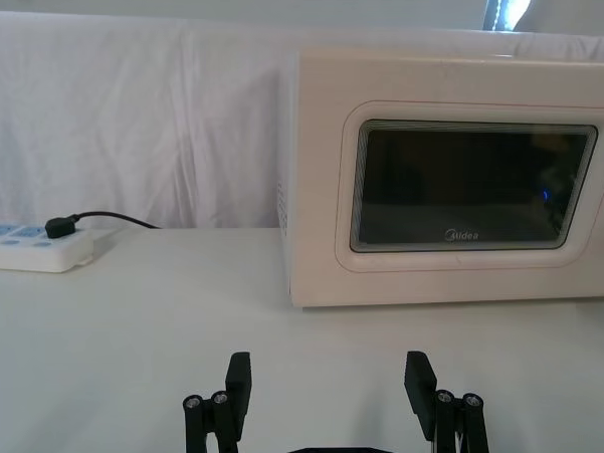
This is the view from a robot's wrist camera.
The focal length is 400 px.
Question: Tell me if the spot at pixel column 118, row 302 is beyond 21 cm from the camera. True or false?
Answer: True.

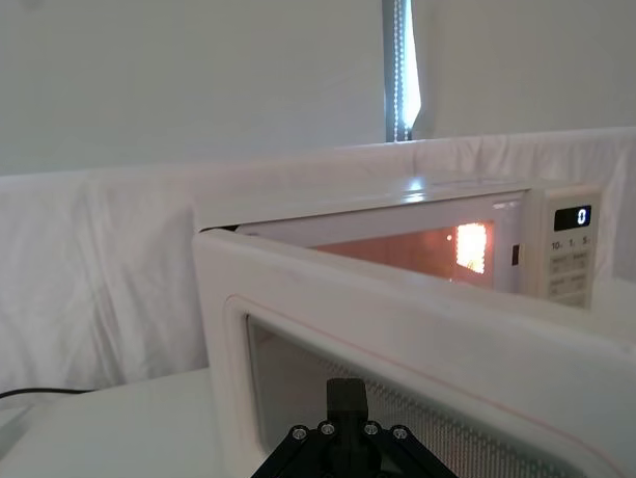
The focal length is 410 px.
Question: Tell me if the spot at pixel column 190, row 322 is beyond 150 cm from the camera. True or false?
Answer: False.

